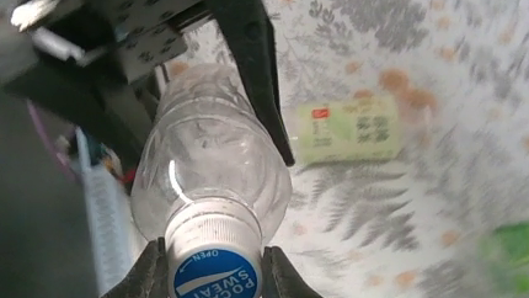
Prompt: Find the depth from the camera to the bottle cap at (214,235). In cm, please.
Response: 13.8 cm.

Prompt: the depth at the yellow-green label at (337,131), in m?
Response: Around 0.479 m.

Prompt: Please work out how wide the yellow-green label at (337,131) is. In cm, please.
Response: 5.8 cm or so.

